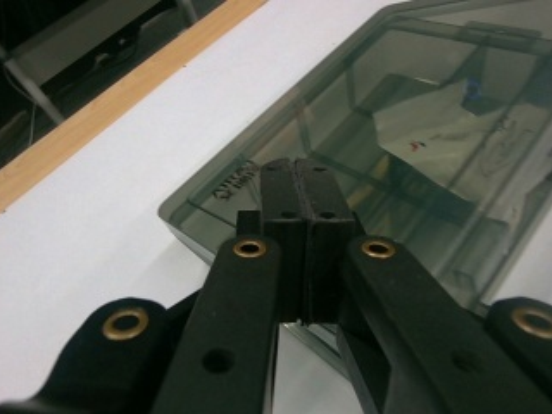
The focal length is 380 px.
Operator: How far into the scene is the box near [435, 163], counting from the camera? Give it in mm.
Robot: 161mm
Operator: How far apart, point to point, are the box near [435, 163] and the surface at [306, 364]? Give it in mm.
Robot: 105mm
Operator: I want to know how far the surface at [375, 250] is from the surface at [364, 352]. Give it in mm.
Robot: 21mm
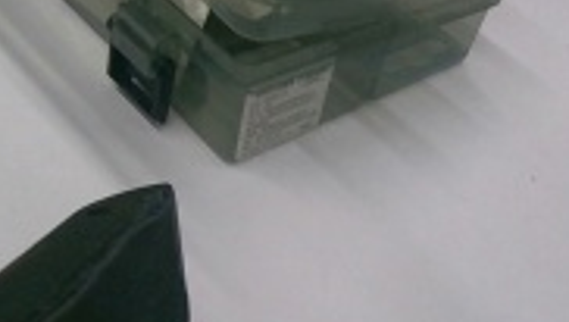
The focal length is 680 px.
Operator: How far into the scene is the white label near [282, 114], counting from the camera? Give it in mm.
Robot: 221mm
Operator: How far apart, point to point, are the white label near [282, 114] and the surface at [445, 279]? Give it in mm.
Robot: 73mm
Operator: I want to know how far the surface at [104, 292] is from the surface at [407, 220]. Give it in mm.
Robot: 156mm
